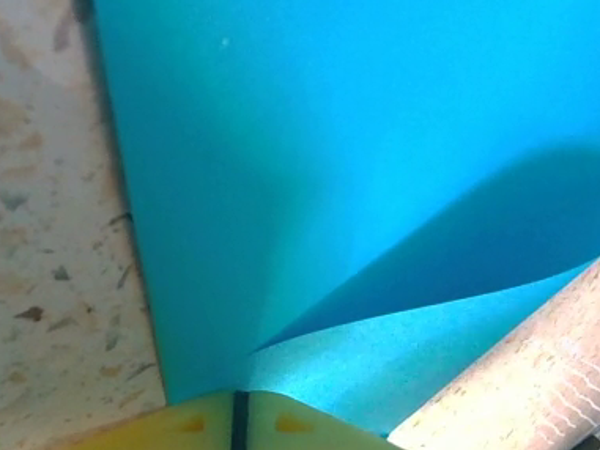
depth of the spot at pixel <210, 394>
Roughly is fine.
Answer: 3 inches
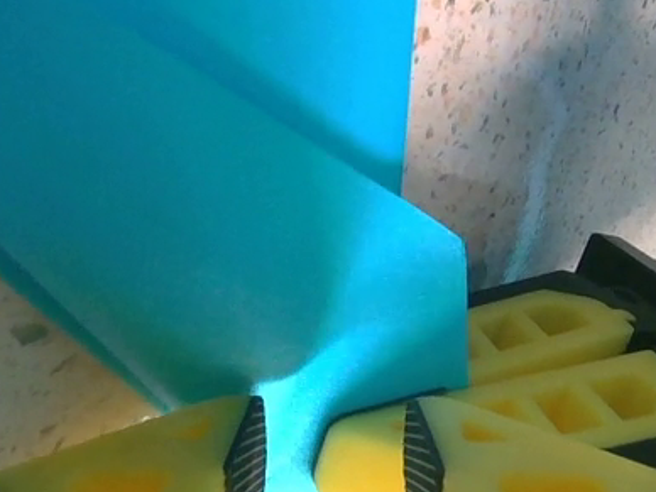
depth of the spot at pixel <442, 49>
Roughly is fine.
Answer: 4 inches
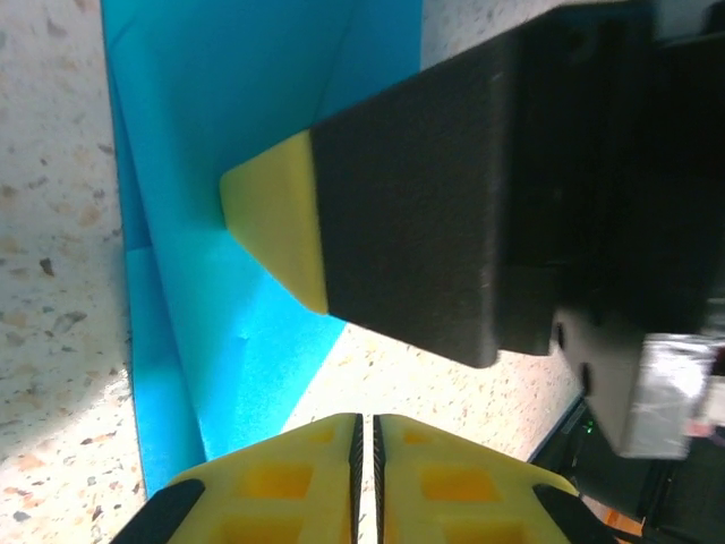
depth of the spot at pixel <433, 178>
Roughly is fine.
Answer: 3 inches
